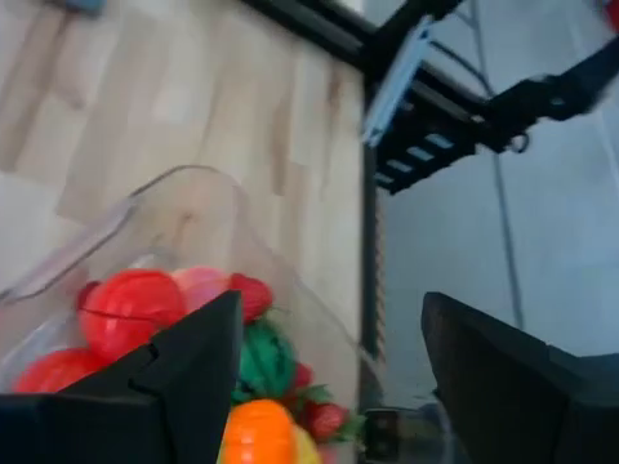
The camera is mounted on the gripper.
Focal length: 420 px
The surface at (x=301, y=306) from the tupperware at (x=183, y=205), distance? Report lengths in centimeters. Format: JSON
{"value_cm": 13.5}
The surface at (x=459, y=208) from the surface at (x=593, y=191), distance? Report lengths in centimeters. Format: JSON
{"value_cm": 158.9}
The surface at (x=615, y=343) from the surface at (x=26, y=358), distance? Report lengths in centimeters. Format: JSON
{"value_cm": 297.1}
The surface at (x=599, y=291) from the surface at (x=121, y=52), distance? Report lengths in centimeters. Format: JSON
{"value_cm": 292.6}
